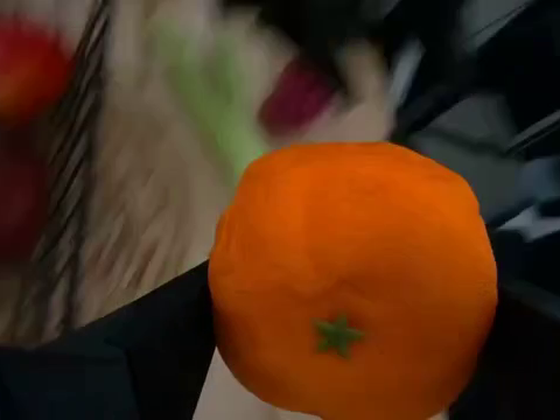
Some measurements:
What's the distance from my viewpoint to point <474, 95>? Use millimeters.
705 mm
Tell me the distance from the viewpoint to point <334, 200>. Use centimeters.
7.8 cm
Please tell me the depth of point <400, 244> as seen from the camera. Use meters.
0.074 m
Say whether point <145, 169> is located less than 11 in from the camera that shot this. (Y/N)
N
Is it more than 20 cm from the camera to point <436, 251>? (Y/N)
N
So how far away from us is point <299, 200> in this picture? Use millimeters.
80 mm
